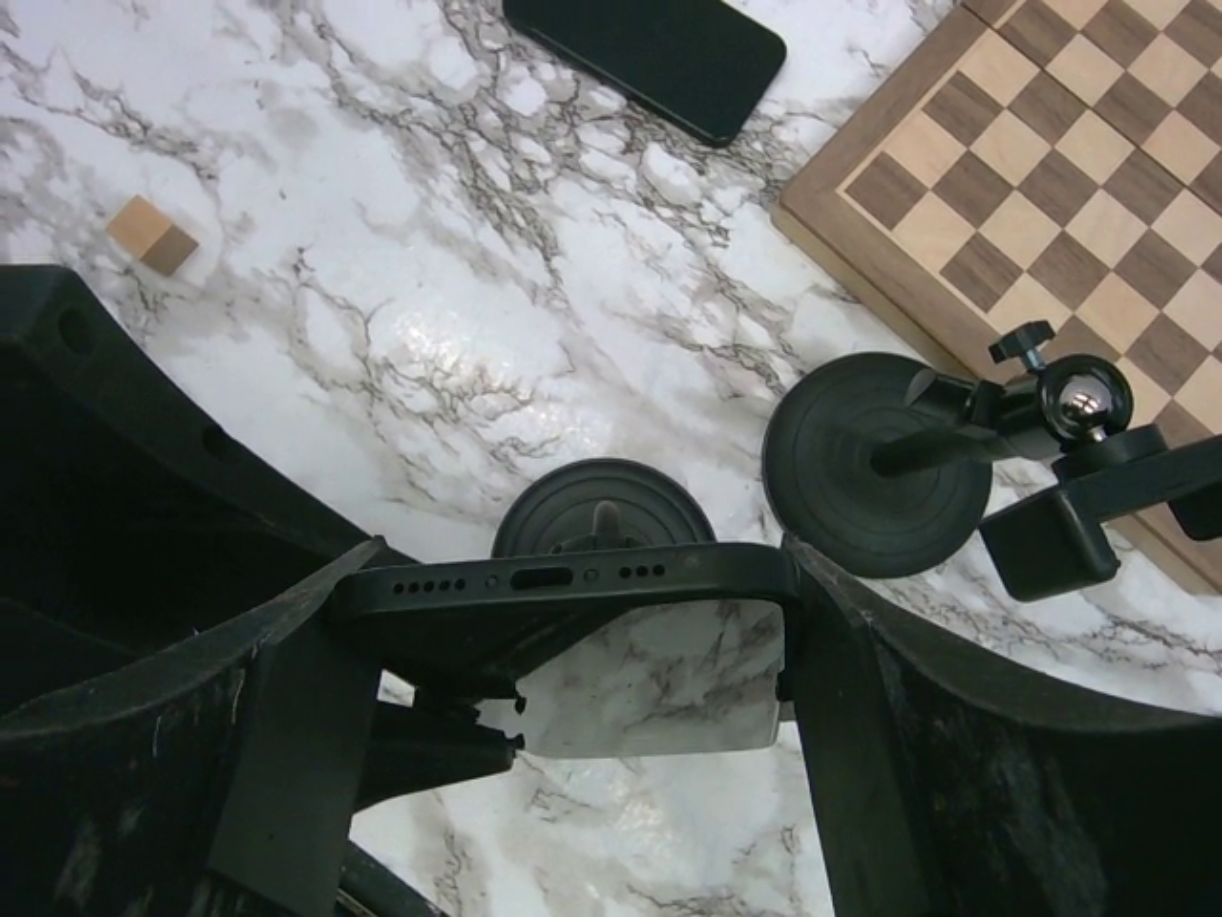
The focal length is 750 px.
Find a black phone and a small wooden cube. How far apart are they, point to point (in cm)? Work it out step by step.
Black phone: at (575, 579), depth ≈ 10.4 cm
Small wooden cube: at (155, 234), depth ≈ 36.9 cm
Gap in the image plane ≈ 25.9 cm
Depth gap = 36.9 − 10.4 = 26.5 cm
Total distance = √(gap in the image plane² + depth gap²) = √(25.9² + 26.5²) = 37.1 cm
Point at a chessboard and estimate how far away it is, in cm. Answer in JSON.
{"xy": [1070, 213], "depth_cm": 36.7}
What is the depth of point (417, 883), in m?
0.35
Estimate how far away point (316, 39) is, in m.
0.41
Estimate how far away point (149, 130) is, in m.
0.40
